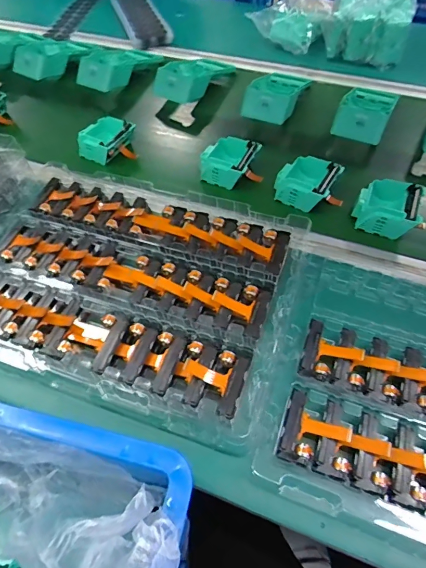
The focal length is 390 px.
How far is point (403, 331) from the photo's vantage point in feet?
1.388

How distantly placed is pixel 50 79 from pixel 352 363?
2.709 feet

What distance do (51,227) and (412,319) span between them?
0.453 metres

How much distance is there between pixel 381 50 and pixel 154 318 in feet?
2.681

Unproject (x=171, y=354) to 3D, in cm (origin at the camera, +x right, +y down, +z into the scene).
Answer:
(-4.1, 7.0, 38.9)

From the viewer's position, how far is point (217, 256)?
460 mm

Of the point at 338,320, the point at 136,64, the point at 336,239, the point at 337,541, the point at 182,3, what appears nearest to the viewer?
the point at 337,541

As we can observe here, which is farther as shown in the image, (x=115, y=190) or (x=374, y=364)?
(x=115, y=190)

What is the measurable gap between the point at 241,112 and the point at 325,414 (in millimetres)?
548

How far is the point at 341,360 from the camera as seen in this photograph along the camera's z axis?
40.5cm

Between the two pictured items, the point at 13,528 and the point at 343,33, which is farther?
the point at 343,33

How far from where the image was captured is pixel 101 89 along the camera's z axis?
75.7cm

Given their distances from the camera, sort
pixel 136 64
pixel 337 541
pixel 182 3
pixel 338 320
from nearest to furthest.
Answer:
pixel 337 541, pixel 338 320, pixel 136 64, pixel 182 3

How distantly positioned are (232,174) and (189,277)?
0.209 metres

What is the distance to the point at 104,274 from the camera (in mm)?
450

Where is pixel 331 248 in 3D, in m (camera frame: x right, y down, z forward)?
(0.155, -0.047, 0.513)

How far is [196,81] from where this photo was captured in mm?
731

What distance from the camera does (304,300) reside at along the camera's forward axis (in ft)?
1.474

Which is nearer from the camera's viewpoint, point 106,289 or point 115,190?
point 106,289

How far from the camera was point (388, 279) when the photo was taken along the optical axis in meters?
0.474

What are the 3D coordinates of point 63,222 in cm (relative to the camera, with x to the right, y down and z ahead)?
(-19.3, -8.0, 50.1)

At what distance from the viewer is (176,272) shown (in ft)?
1.483

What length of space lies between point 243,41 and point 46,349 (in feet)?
3.572
